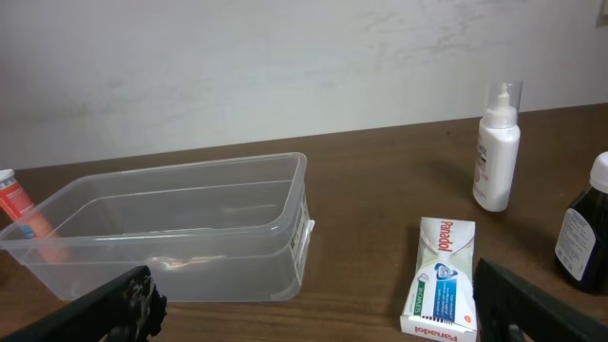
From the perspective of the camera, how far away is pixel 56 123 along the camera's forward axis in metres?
0.736

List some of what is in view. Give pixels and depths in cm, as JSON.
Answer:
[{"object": "dark bottle", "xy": [584, 237], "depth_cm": 23.1}, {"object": "white bottle", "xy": [497, 147], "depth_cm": 30.5}, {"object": "white Panadol box", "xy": [440, 275], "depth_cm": 24.7}]

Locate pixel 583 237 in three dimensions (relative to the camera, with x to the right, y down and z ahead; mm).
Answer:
(215, 51, 232)

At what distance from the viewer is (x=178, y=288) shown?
304mm

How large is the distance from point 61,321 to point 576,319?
10.3 cm

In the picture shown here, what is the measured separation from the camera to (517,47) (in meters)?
0.513

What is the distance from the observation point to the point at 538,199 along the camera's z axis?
0.349 metres

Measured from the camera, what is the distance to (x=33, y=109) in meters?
0.726

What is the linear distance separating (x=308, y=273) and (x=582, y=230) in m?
0.234

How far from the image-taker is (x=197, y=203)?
0.396 m

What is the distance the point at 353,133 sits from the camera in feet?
1.995

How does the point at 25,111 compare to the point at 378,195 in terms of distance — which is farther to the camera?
the point at 25,111

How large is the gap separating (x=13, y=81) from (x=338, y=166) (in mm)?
767

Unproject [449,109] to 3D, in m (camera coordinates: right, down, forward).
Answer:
(0.281, -0.114, 0.580)

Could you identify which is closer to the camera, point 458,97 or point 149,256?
point 149,256

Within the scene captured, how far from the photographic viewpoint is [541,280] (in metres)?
0.263

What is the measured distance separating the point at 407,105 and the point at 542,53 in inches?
9.01

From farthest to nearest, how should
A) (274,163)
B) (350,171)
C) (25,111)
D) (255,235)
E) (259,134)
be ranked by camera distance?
(25,111), (259,134), (350,171), (274,163), (255,235)
